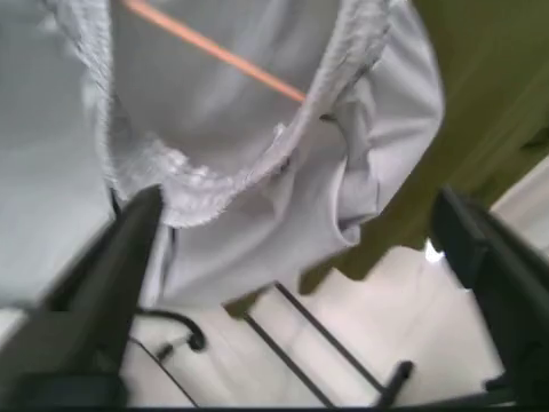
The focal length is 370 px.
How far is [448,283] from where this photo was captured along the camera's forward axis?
1.333m

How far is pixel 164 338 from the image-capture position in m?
0.975

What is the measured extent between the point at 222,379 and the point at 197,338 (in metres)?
0.126

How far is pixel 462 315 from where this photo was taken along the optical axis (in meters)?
1.275

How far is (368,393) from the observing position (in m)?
1.043

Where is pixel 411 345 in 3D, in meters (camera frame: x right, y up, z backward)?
(0.435, -0.442, -1.166)

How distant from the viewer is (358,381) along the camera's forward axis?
1.052 metres

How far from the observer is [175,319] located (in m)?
1.004

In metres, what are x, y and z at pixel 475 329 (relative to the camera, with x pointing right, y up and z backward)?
(0.689, -0.422, -1.255)

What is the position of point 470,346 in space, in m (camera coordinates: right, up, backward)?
(0.653, -0.467, -1.216)

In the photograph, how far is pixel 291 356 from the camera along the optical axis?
104.0 cm

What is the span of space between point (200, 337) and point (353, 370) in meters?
0.455

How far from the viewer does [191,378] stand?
937mm

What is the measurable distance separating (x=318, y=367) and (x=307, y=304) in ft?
0.603

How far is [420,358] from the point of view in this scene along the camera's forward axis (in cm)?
114.7
